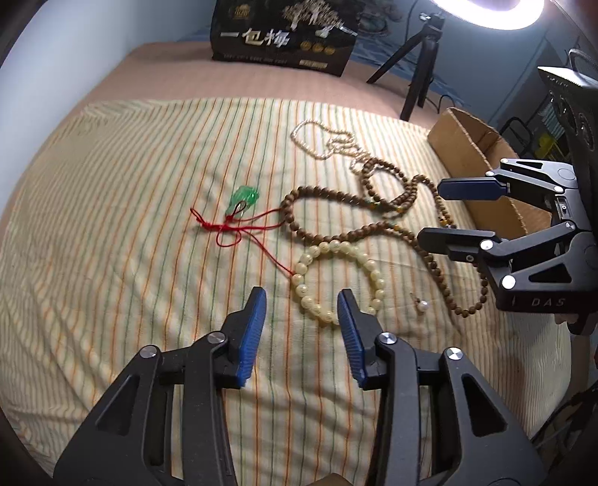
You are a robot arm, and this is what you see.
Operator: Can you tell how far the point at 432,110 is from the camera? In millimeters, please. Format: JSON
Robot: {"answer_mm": 363}
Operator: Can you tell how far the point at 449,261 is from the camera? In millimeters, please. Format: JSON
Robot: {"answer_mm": 173}
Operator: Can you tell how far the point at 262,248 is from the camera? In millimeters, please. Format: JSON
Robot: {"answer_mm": 147}
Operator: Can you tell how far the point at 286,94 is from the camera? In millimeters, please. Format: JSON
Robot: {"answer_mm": 253}
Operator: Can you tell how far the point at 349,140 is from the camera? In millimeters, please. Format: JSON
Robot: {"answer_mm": 221}
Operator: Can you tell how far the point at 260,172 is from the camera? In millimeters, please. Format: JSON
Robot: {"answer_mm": 176}
